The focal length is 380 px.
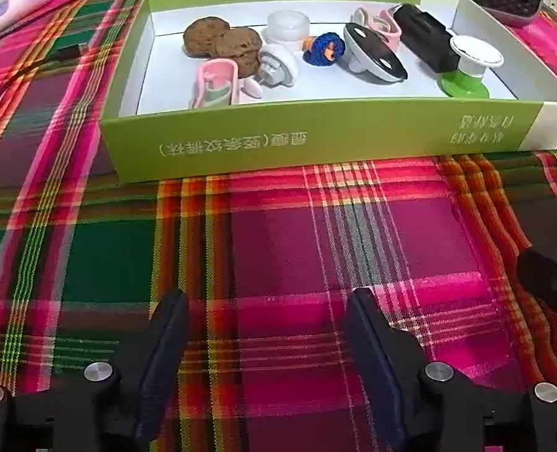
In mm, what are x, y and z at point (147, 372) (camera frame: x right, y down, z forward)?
(-29, 33, 78)

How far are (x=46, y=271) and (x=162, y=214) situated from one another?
0.054 meters

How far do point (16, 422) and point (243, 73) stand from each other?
0.599 ft

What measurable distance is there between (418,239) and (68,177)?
0.159 meters

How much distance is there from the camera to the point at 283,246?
0.142m

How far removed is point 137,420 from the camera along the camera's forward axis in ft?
0.217

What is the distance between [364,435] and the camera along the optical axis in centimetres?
10.3

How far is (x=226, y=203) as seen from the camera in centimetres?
15.2

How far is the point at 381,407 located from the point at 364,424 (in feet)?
0.109

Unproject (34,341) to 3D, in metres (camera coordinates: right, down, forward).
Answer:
(-0.089, 0.044, 0.115)

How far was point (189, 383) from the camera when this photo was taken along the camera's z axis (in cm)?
11.2

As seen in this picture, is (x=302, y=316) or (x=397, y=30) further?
(x=397, y=30)

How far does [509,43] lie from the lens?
0.199 meters

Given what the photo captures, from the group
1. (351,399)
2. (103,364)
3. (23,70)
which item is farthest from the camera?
(23,70)

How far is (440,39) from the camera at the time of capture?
0.208 m

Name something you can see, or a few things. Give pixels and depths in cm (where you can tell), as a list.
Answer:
- white knob [278,65]: 19.6 cm
- clear cap [288,24]
- box [330,147]: 15.5 cm
- green-footed stand [470,71]: 18.3 cm
- black block [423,45]: 21.7 cm
- pink clip [213,83]: 17.3 cm

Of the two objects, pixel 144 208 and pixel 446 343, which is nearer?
pixel 446 343

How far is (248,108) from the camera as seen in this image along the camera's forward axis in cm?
13.3
